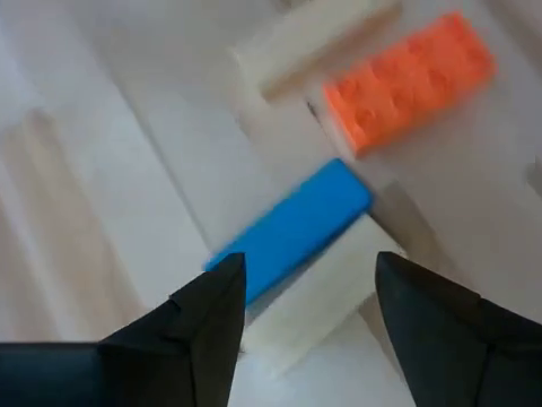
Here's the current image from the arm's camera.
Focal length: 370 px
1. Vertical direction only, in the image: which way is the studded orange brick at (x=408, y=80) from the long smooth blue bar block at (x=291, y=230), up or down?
Up.
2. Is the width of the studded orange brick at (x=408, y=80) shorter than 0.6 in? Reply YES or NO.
NO.
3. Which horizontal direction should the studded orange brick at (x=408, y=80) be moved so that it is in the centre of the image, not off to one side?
Left.
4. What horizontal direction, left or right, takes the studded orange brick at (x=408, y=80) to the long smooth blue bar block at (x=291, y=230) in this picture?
Left.
